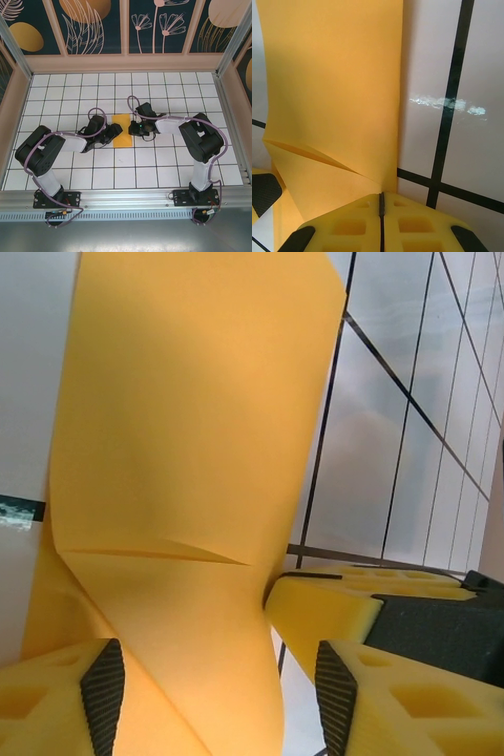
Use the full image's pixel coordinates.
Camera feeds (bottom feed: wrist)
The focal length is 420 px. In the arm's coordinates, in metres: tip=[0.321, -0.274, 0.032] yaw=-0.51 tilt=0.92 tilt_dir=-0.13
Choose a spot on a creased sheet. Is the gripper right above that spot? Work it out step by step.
Creased sheet: at (195, 441)
Where the gripper would land: (148, 627)
Gap right in the image ~ 0.019 m
Gap up in the image ~ 0.048 m
Image right, in the arm's axes = (cos(yaw), sin(yaw)) = (cos(-0.51), sin(-0.51)) = (0.873, -0.488)
Image up, in the arm's axes = (-sin(yaw), cos(yaw)) = (0.488, 0.873)
Move = gap right * image right + gap up * image up = 0.019 * (0.873, -0.488) + 0.048 * (0.488, 0.873) = (0.040, 0.033) m
Goal = tip + move = (0.321, -0.274) + (0.040, 0.033) = (0.361, -0.241) m
Distance to move = sqrt(0.040**2 + 0.033**2) = 0.052 m
Lined up (within 0.02 m)? 0.052 >= 0.02, so no
